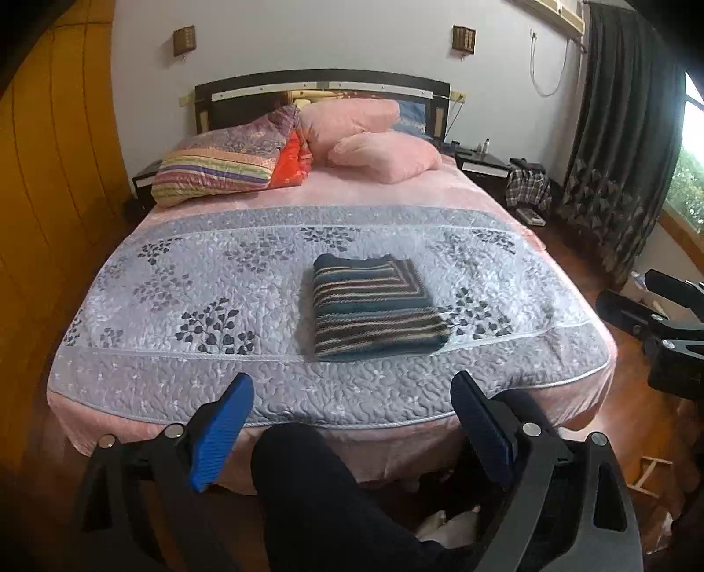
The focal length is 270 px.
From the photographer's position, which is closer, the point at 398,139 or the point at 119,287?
the point at 119,287

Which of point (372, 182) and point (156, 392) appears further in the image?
point (372, 182)

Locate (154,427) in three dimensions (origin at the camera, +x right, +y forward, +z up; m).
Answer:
(-0.458, 0.460, -0.303)

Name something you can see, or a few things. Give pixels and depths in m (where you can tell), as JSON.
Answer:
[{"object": "striped cushion", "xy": [219, 167], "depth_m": 1.130}, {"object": "dark headboard", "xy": [322, 85], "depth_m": 1.679}, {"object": "striped knit sweater", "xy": [375, 308], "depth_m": 0.737}, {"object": "wooden wardrobe", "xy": [53, 198]}, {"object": "grey quilted bedspread", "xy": [185, 281], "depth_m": 0.824}]

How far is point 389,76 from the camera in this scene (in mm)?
1631

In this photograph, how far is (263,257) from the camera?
3.118 feet

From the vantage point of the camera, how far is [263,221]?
3.666 ft

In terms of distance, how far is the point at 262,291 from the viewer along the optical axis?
83.4 cm

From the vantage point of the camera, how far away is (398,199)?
51.62 inches

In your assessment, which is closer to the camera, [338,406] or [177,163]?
[338,406]

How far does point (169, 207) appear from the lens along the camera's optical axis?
3.930 feet

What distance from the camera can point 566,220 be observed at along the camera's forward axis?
2.19 meters

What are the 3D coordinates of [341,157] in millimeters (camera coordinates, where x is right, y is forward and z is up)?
(-54, 1456, 825)

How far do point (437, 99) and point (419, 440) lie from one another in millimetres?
2425

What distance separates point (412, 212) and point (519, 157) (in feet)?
7.08

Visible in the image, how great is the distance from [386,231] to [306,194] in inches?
19.14

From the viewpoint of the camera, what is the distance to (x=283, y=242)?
1020mm

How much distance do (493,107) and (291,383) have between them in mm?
2828
